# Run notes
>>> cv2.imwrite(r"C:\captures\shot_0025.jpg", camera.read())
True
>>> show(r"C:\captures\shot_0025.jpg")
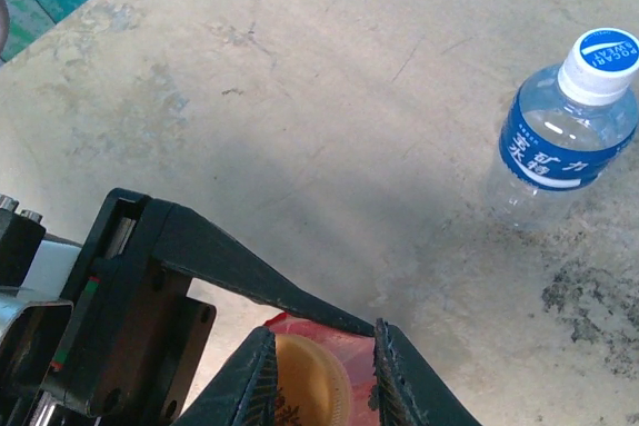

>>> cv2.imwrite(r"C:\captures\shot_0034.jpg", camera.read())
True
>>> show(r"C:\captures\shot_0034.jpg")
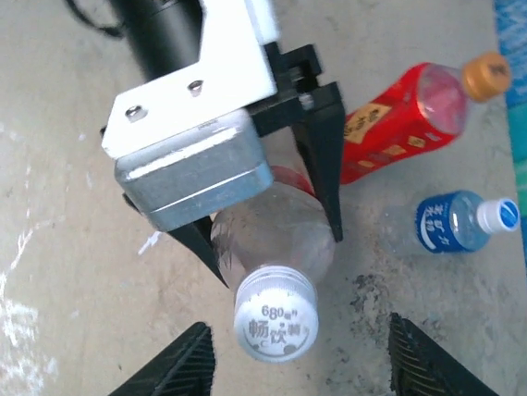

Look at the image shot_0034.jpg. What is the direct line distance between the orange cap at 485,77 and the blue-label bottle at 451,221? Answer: Close to 0.147 metres.
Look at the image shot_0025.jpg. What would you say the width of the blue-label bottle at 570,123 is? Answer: 0.061 metres wide.
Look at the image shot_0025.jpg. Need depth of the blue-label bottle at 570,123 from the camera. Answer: Maybe 0.223 metres.
